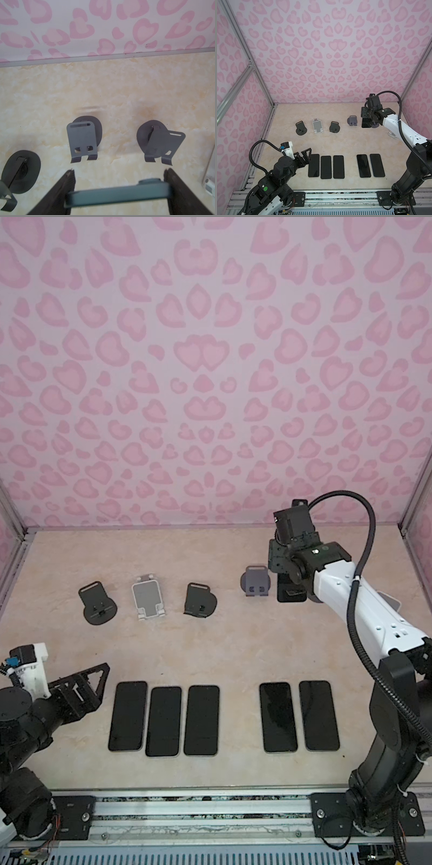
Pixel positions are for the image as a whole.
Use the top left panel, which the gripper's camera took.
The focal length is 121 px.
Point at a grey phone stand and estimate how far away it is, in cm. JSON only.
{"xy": [161, 143], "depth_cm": 22.1}
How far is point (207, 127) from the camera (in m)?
0.310
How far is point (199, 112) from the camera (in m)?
0.324
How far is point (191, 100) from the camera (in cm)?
33.5
